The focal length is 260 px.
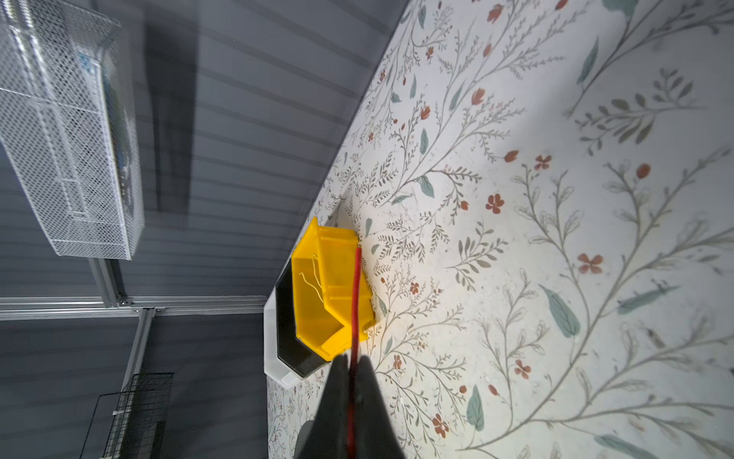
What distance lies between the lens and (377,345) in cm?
35.6

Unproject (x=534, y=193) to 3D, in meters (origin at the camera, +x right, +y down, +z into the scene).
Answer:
(0.141, -0.022, 0.202)

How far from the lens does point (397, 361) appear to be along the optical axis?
1.040ft

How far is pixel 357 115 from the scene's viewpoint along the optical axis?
0.488m

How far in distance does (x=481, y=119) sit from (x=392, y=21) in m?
0.292

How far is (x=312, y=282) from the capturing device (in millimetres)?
465

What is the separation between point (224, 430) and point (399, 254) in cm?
82.1

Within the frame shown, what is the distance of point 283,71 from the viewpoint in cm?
44.8

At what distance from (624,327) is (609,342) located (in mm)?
12

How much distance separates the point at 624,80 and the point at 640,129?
3.3 cm

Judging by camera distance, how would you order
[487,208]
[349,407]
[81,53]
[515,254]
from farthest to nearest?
[81,53] > [487,208] > [515,254] > [349,407]

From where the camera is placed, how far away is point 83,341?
0.741 meters

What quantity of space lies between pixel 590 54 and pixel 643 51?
2.8 cm

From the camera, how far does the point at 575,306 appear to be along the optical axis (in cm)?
17.1

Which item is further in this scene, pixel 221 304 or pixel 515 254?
pixel 221 304

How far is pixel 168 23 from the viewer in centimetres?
36.6

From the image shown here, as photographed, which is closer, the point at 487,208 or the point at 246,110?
the point at 487,208

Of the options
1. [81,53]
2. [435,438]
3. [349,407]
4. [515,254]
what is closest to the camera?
[349,407]

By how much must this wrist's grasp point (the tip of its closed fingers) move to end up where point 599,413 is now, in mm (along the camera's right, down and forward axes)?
(149, 57, 61)

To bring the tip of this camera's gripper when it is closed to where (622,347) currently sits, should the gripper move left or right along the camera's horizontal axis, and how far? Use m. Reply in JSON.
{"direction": "right", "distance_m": 0.158}

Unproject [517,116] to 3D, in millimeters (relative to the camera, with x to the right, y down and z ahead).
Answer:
(140, -86, 220)

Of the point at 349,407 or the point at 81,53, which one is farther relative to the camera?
the point at 81,53

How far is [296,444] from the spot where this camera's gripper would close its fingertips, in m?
0.636

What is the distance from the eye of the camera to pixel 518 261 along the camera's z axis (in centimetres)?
20.6

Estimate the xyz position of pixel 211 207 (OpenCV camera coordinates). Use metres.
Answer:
(-0.351, -0.038, 0.634)

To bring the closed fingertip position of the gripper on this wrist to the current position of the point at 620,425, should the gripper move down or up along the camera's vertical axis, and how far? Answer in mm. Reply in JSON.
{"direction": "down", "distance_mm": 58}

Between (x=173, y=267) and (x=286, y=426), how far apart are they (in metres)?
0.528
